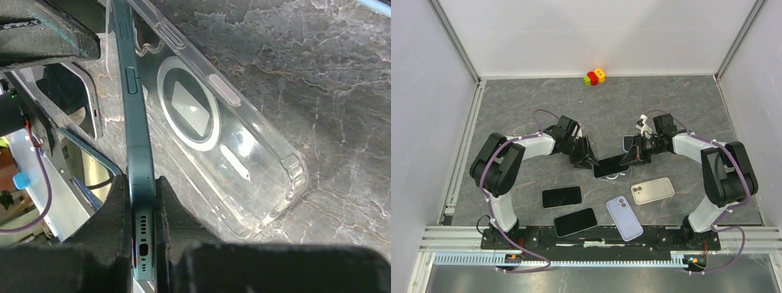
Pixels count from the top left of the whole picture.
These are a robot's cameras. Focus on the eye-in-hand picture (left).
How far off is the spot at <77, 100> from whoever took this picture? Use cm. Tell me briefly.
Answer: The depth of the spot at <77, 100> is 32.1 centimetres.
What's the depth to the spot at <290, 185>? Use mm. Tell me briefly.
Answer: The spot at <290, 185> lies at roughly 164 millimetres from the camera.
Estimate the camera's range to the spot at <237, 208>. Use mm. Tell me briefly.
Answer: From where the picture was taken, the spot at <237, 208> is about 208 millimetres away.
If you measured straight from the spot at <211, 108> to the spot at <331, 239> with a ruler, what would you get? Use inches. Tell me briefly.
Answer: The straight-line distance between the spot at <211, 108> and the spot at <331, 239> is 3.3 inches.
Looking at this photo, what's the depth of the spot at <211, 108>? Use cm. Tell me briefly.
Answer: Seen from the camera, the spot at <211, 108> lies at a depth of 18.6 centimetres.
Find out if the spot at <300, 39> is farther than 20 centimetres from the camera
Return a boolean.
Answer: False
